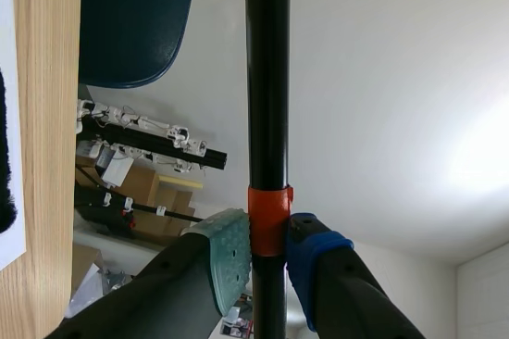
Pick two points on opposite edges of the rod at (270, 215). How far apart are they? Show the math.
Physical size ≈ 1.2 cm
Edge pixels: (249, 215), (289, 215)
Apparent size = 289 - 249 = 40 px
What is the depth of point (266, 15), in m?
0.089
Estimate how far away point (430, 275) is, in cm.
278.5
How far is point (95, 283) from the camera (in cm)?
195.7
